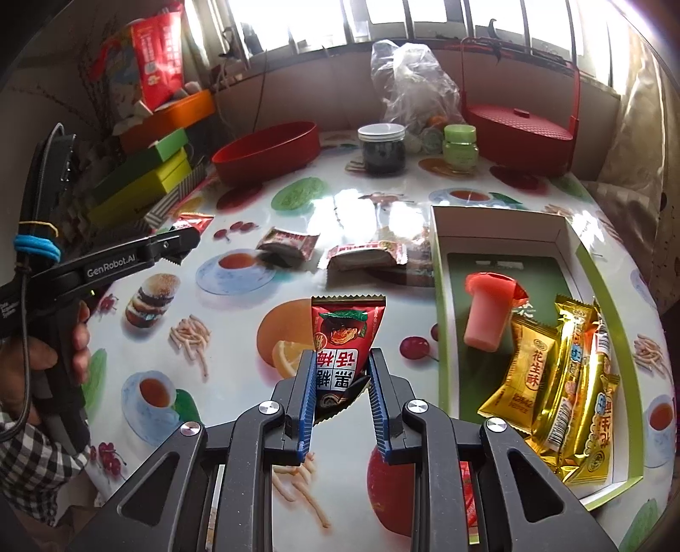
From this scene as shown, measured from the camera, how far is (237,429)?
2.55 inches

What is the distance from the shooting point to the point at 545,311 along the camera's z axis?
16.1 centimetres

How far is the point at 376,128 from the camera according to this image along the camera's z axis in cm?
33.3

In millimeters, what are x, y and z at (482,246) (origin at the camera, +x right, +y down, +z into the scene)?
(135, -41, 218)

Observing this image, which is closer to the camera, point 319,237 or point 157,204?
point 319,237

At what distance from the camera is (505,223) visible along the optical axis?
205 millimetres

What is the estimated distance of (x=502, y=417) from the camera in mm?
117

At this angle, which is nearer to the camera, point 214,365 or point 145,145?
point 214,365

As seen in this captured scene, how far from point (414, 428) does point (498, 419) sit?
0.03m

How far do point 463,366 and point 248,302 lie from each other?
187 mm

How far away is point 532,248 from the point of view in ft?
0.67

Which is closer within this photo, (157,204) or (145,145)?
(157,204)

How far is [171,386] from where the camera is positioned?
0.18m

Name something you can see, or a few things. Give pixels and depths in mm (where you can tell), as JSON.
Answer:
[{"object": "green box", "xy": [442, 255]}, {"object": "table", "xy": [383, 212], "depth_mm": 283}]

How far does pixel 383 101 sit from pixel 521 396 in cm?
49.2

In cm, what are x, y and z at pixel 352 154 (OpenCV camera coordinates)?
(2.4, -23.9, 42.0)

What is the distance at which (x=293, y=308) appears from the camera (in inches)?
8.54

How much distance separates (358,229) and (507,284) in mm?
167
